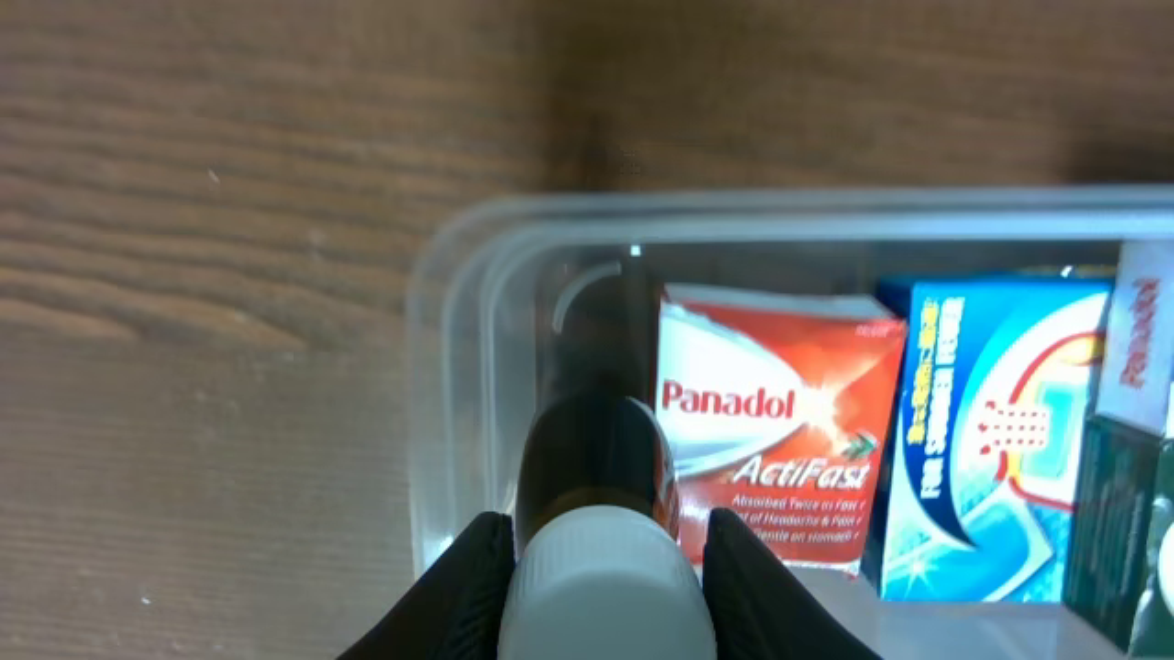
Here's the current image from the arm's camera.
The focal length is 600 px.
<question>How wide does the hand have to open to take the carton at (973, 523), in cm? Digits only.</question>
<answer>5.7</answer>
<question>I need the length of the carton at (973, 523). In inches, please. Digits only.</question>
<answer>4.0</answer>
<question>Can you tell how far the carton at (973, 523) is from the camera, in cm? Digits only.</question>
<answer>18.1</answer>
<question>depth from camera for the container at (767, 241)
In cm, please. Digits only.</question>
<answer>20.2</answer>
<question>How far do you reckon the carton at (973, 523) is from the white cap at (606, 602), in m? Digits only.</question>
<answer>0.159</answer>
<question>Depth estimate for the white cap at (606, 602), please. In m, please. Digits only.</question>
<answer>0.074</answer>
